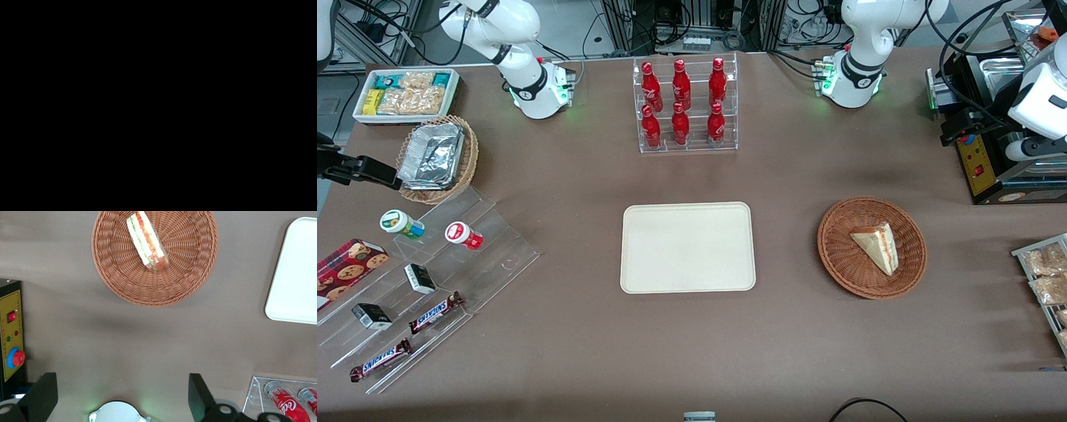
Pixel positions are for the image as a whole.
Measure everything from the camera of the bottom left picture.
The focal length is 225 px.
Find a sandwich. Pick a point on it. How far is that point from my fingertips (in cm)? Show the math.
Where the fingertips would meet: pixel (124, 376), depth: about 16.3 cm
Sandwich: pixel (148, 240), depth: about 46.7 cm
Forward = object depth - fingertip depth = 46.7 - 16.3 = 30.4 cm
Right of the fingertips: about 2.6 cm
Down from the fingertips: about -18.8 cm
Straight-line distance = sqrt(forward^2 + right^2 + down^2) = sqrt(30.4^2 + 2.6^2 + (-18.8)^2) = 35.8 cm
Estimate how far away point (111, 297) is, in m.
0.617
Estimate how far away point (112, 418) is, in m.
0.650
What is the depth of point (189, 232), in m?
0.543
